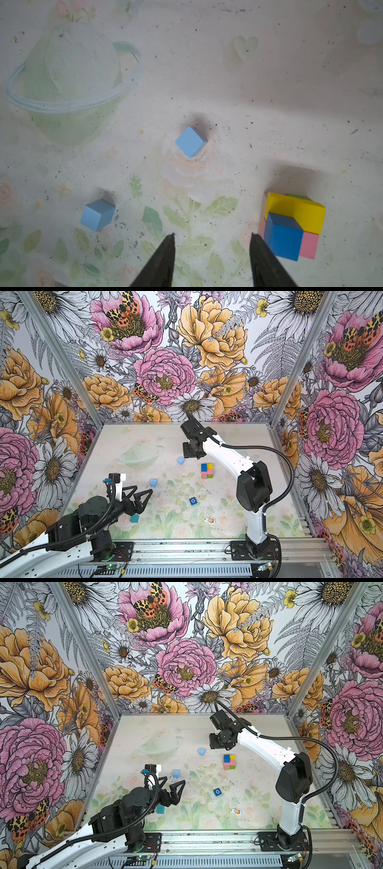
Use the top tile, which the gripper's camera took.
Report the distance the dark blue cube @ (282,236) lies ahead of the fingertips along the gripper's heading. about 0.043 m
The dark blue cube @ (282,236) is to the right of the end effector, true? yes
